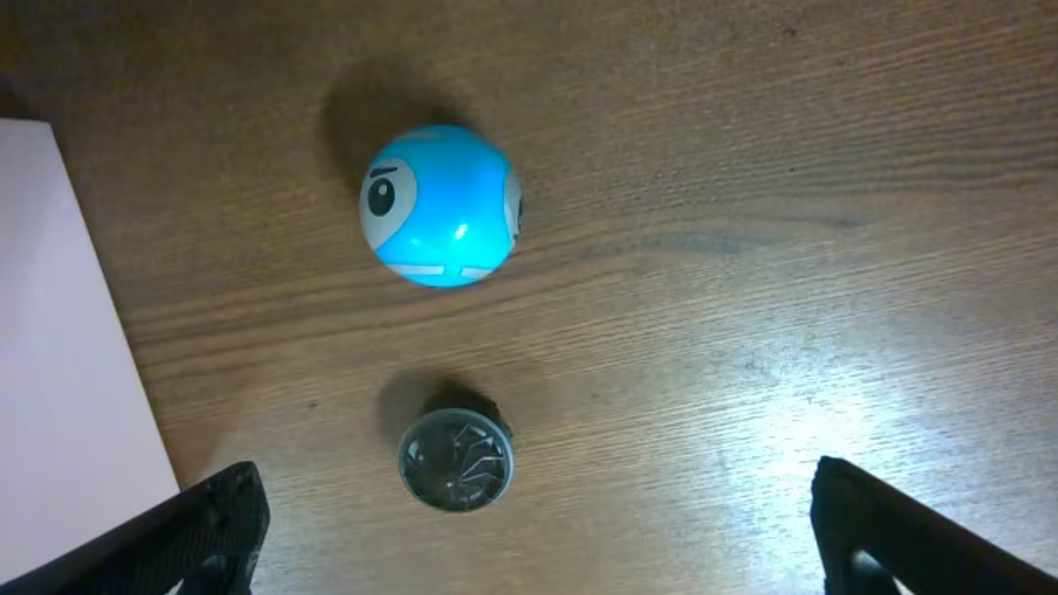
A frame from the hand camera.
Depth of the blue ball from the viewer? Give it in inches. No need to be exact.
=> Around 7in.
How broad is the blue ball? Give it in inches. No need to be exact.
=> Maybe 2in.
